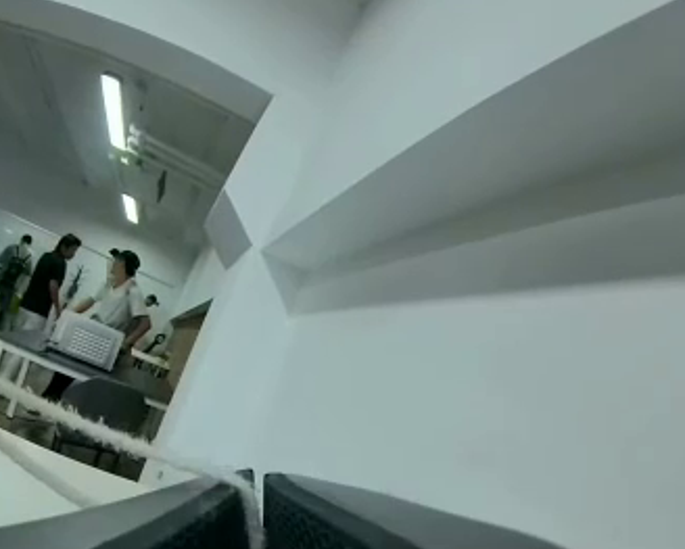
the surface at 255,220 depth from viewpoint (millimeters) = 955
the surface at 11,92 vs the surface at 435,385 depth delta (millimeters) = 2237
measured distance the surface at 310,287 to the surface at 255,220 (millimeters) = 271
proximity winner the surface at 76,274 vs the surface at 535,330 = surface at 535,330
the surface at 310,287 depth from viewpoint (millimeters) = 933
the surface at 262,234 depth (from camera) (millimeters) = 958
